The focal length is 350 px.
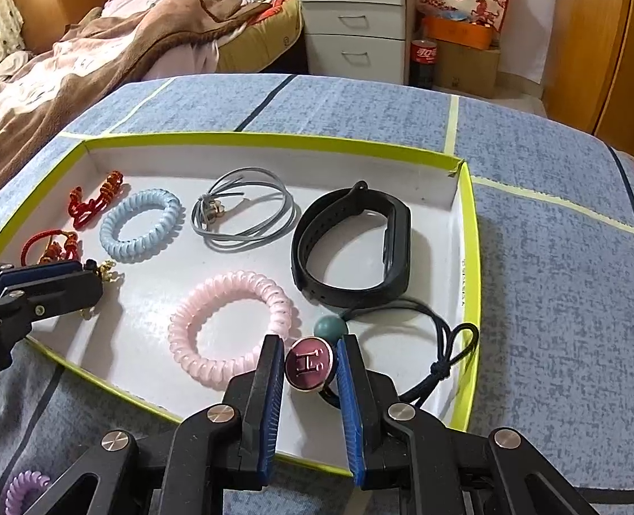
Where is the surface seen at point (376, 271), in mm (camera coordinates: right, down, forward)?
(28, 6, 162)

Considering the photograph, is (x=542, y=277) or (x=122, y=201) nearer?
(x=542, y=277)

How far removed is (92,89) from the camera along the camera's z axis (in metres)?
0.571

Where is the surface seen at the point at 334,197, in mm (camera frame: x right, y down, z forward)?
(9, -30, 171)

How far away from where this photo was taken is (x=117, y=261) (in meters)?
0.178

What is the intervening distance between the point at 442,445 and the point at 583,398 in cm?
10.5

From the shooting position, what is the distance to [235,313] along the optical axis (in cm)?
15.2

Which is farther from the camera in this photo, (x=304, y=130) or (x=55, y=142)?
(x=55, y=142)

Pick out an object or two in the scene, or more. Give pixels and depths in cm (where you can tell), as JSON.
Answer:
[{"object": "teal bead", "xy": [331, 328], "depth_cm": 12.7}, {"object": "purple coil tie", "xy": [25, 493]}, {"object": "bed", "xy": [95, 50], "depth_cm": 88.3}]

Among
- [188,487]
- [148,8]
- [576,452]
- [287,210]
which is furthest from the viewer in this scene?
[148,8]

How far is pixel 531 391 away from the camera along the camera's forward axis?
0.388ft

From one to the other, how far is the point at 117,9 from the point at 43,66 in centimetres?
62.7

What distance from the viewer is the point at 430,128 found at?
23.3 cm

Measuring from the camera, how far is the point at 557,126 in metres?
0.236

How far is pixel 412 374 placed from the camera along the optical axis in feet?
0.428

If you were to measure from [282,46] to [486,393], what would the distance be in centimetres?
125.7

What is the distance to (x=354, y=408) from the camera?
3.05 inches

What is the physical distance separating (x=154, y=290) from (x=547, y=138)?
0.977ft
